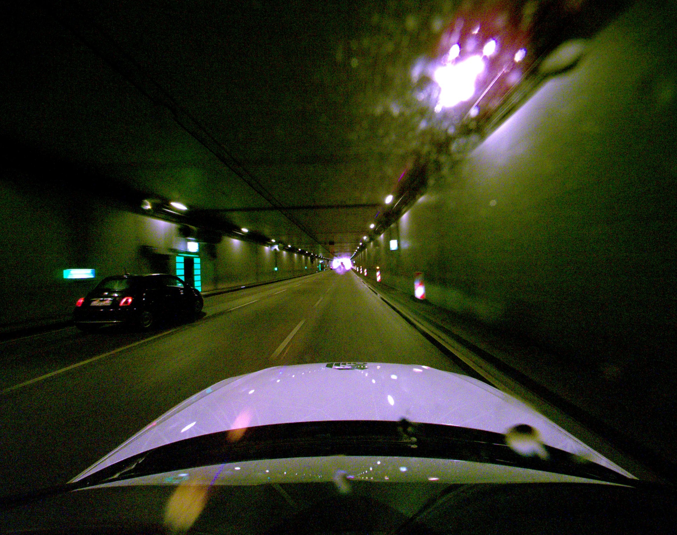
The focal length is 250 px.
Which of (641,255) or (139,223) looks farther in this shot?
(139,223)

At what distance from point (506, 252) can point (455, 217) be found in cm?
247

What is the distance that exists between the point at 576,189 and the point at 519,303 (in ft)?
6.86

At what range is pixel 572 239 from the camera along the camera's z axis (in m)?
3.55

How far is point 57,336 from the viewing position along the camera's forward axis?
230 inches

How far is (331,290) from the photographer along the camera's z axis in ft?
58.4

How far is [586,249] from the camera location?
11.0 ft

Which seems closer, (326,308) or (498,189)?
(498,189)

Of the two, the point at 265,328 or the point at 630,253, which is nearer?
the point at 630,253

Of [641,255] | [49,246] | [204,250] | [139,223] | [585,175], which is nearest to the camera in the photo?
[641,255]

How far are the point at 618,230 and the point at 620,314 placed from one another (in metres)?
0.97

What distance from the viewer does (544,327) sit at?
13.3 feet

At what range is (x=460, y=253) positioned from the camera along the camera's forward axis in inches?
276

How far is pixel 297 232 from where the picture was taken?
2501 centimetres

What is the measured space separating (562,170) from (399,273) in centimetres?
1171

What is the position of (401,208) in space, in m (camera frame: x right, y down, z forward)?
(3.21, -3.16, 14.01)

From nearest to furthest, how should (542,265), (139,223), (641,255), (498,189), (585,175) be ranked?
(641,255), (585,175), (542,265), (498,189), (139,223)

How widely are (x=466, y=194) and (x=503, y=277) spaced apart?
2475 mm

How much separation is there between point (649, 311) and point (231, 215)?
17.8m

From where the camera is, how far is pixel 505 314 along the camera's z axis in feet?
16.7

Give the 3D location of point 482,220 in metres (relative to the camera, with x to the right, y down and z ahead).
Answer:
(3.21, -1.02, 5.82)

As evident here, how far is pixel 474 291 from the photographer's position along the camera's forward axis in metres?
6.31

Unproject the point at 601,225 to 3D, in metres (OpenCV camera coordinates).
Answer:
(3.19, -0.50, 3.13)
